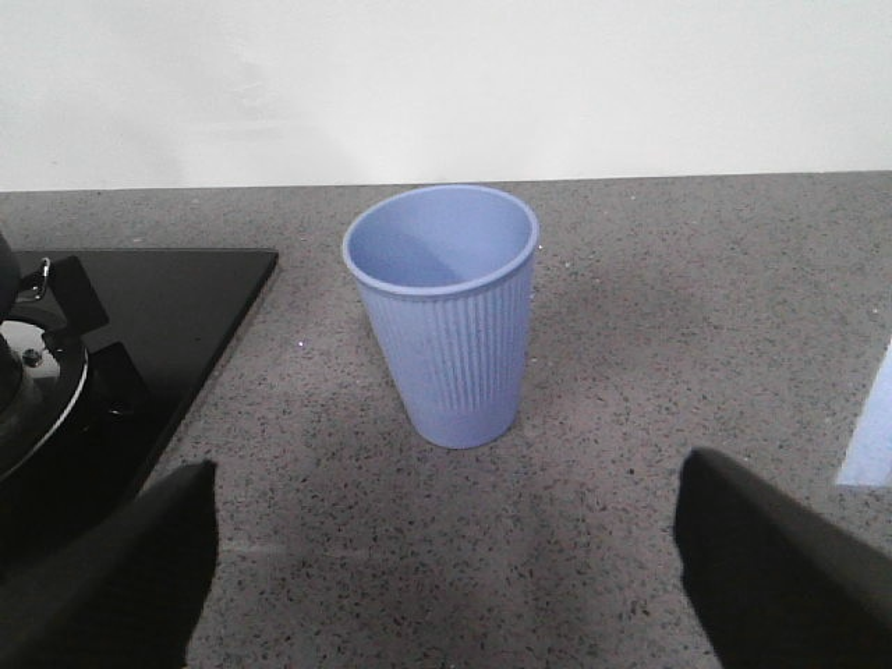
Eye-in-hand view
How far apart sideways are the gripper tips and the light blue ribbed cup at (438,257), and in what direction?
That's 0.004 meters to the left.

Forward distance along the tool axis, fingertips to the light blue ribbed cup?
Approx. 0.216 meters.

